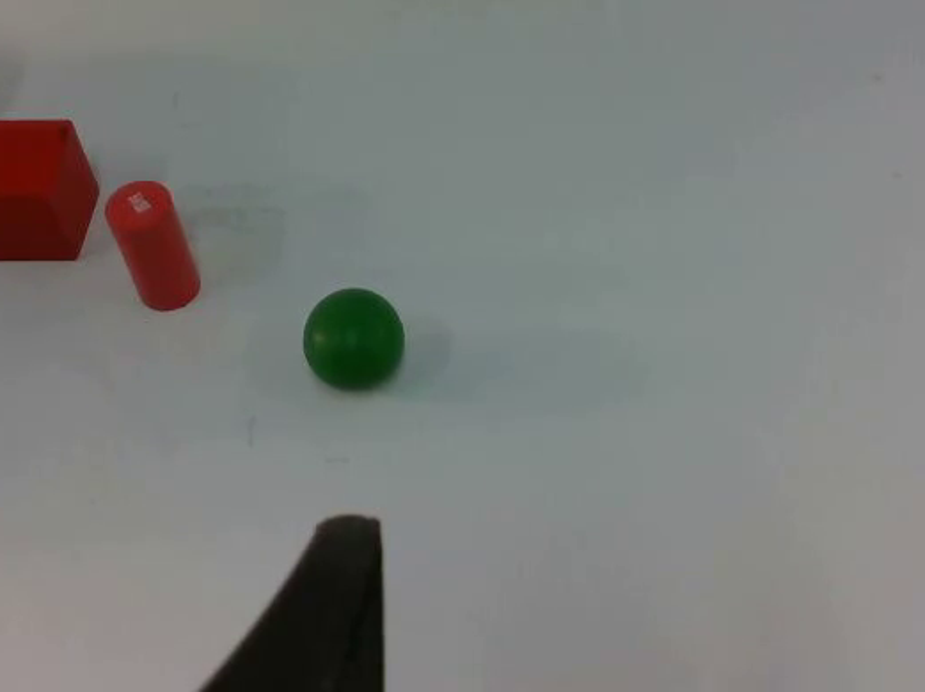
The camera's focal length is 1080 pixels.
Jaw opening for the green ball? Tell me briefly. My estimate is 1.7 inches.
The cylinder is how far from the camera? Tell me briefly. Around 18.5 inches.
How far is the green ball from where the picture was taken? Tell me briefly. Roughly 17.7 inches.
